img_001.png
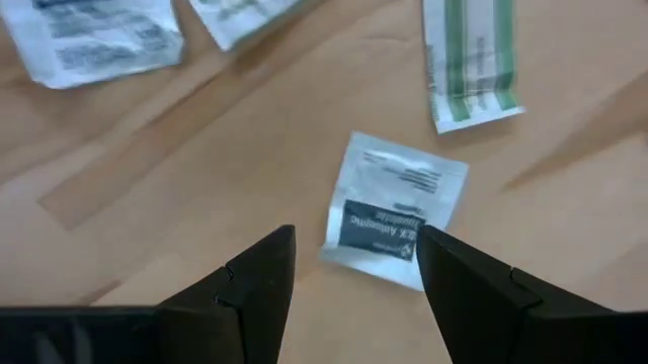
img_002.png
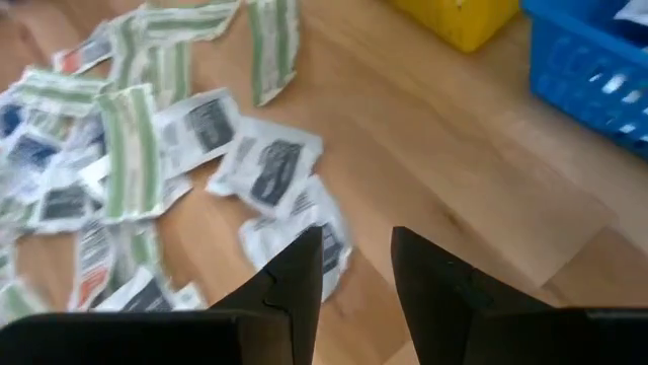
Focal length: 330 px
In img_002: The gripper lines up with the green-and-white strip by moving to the left.
